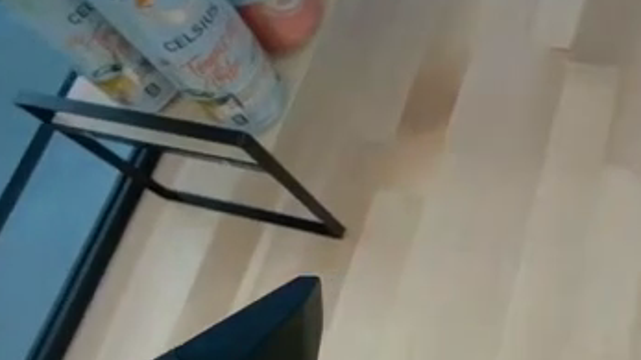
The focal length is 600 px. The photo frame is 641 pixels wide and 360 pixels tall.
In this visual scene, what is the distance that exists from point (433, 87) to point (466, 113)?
1.79 inches

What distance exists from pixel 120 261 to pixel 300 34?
0.310 meters

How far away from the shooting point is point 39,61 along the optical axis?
7.326ft

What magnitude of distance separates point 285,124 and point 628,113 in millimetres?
291

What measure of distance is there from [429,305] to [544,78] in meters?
0.232

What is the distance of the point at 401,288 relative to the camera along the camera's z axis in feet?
1.612

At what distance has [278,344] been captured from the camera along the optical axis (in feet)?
0.280

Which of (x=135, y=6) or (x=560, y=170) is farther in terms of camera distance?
(x=560, y=170)

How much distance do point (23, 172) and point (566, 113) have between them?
1.873 meters

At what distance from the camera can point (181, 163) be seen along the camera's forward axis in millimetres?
637

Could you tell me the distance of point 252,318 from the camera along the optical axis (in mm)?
89

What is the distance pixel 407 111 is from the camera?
563 mm

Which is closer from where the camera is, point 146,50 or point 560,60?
point 146,50

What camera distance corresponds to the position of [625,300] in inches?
16.46

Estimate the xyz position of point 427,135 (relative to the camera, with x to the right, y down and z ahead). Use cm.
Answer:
(9.9, -4.1, 54.4)

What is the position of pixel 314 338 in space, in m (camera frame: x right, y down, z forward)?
(-0.001, 0.027, 0.103)

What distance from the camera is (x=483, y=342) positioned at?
1.465 ft

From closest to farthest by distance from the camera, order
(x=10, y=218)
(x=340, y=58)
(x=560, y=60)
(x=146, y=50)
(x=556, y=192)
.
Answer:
(x=146, y=50)
(x=556, y=192)
(x=560, y=60)
(x=340, y=58)
(x=10, y=218)

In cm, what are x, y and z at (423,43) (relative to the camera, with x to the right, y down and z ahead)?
(10.4, -13.6, 59.0)

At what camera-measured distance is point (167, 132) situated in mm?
412

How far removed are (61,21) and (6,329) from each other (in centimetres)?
161.3

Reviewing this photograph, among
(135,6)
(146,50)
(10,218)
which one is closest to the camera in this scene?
(135,6)

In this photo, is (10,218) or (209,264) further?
(10,218)
